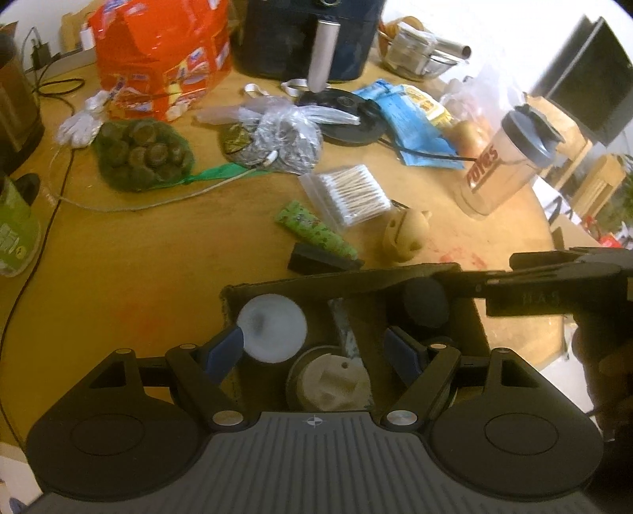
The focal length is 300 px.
Along the optical axis, what's the offset from the spot at pixel (82, 254) to the spot at pixel (552, 352)? (Unit: centimetres) Answer in JSON.
=> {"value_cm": 7.9}
Determine whether the spot at pixel (192, 71) is located at a distance greater than 10 cm from the camera. Answer in JSON.
=> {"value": true}
Estimate the true distance between the spot at pixel (552, 352) and the spot at pixel (82, 254). (Unit: centimetres) Answer in JSON.
=> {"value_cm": 68.9}
Guess how far the spot at pixel (208, 367) is from the lens. (Unit: centimetres) Answer in JSON.
=> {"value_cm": 10.1}
Roughly how far is the spot at pixel (269, 273) from the spot at pixel (325, 376) in the actual scene? (Unit: centimetres) Answer in JSON.
=> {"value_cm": 14.7}
Depth check: which is nearer the camera, the spot at pixel (269, 273) or the spot at pixel (253, 88)? Answer in JSON.
=> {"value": "spot at pixel (269, 273)"}
